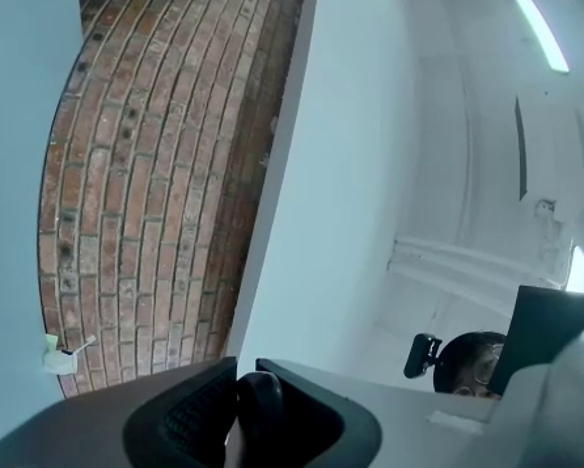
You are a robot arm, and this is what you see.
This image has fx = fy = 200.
<question>Depth estimate for the spot at 219,133, please. [m]</question>
<answer>Looks like 0.609 metres.</answer>
<question>How much greater is the camera distance to the spot at 318,146 than to the spot at 126,256, in m?</question>
<answer>I'd say 0.315 metres.</answer>
<question>how far is it the spot at 318,146 to the spot at 81,257
[m]</question>
<answer>Close to 0.877 metres.</answer>
<question>Nearer to camera: the spot at 415,206, or the spot at 81,257?</question>
<answer>The spot at 81,257.</answer>
<question>Looking at this photo, is the spot at 405,310 or the spot at 63,252 farther from where the picture was taken?</question>
<answer>The spot at 405,310, it's more distant.</answer>
<question>Length of the straight line joining the spot at 126,256 and the spot at 219,133, in m?</question>
<answer>Around 0.496 metres, point to point.</answer>
